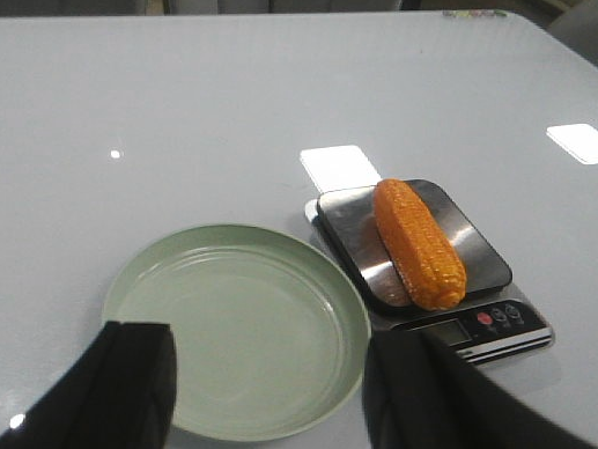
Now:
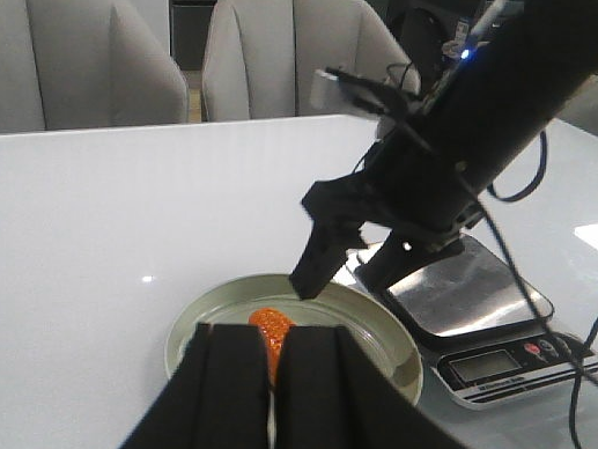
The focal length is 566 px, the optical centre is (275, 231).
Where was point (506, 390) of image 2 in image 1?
hidden
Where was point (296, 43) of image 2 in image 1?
out of view
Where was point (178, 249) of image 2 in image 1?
[125, 182]
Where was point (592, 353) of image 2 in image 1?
[544, 325]
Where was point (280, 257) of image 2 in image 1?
[236, 197]
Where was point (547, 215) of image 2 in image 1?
[521, 155]
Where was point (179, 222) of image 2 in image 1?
[128, 148]
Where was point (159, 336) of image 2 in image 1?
[98, 289]
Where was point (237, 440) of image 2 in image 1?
on the gripper
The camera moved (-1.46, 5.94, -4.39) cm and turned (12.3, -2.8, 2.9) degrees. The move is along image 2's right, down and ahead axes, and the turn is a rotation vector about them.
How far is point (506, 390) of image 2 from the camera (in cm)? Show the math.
Match in image 1: hidden, so can't triangulate
Depth ≈ 42.5 cm
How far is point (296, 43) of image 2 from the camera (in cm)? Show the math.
Match in image 1: out of view, so can't triangulate
Depth ≈ 123.3 cm
